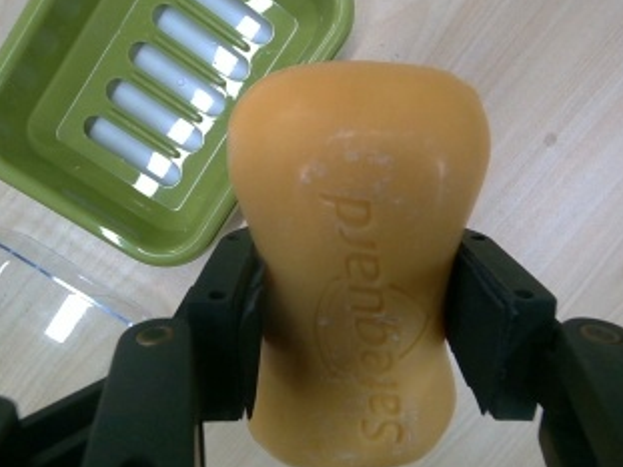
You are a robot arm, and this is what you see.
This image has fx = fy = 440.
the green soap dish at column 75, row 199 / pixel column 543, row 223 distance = 21 centimetres
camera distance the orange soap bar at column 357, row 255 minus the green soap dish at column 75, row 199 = -8 centimetres
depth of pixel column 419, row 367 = 9 centimetres
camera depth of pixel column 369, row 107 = 7 centimetres
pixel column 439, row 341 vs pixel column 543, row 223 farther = pixel column 543, row 223
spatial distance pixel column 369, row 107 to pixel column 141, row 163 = 13 centimetres
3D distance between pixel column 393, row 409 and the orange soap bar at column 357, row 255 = 3 centimetres
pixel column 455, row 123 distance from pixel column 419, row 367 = 5 centimetres
